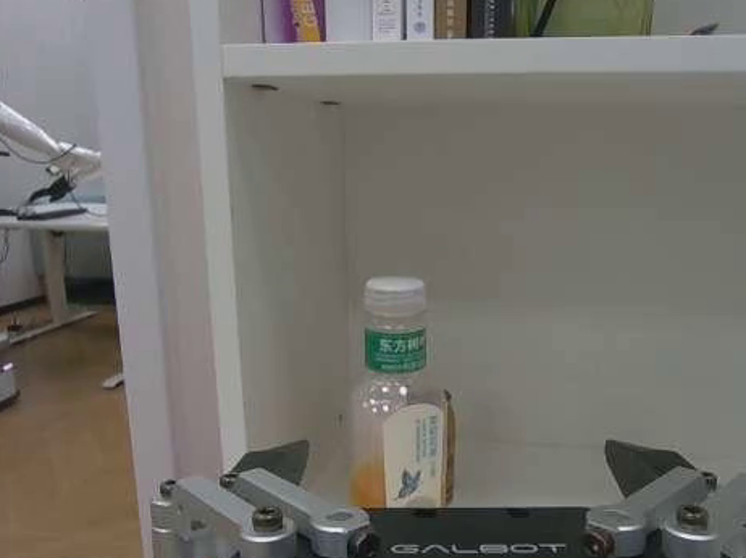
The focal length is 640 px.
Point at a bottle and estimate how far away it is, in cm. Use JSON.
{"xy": [399, 418], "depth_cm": 40.2}
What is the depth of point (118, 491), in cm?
194.7
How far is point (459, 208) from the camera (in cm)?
59.6
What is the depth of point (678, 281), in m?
0.579
